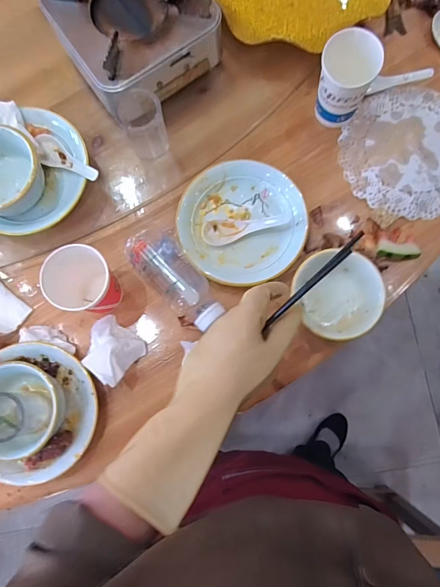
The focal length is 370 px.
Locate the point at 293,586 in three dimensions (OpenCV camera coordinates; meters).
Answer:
(0.043, 0.171, 0.203)

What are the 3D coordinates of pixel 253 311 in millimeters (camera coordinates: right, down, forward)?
(33, 18, 356)

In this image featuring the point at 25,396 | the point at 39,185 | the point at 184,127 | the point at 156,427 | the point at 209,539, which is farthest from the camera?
the point at 184,127

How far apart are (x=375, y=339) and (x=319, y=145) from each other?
0.835 metres

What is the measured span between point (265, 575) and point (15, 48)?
75.0 centimetres

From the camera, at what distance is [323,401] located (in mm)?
1162

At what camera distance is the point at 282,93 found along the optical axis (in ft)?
1.825

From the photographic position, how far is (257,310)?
0.359 metres

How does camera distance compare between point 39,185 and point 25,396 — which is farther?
point 39,185

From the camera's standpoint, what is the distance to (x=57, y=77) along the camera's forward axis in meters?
0.582

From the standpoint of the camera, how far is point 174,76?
501 mm

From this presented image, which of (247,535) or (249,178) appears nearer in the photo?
(247,535)

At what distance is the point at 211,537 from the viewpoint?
24.1 cm

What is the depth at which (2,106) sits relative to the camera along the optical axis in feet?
1.595

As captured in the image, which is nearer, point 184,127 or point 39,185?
point 39,185

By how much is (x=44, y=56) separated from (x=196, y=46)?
0.865 ft

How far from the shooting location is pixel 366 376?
117.2 cm

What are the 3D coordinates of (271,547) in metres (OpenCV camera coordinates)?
(0.034, 0.168, 0.232)

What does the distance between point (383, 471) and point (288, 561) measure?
3.460 ft

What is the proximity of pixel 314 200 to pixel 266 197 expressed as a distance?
6.9 centimetres

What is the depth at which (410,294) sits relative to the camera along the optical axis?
3.978ft

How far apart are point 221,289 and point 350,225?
19.9cm

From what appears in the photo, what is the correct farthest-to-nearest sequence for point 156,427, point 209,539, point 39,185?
point 39,185, point 156,427, point 209,539
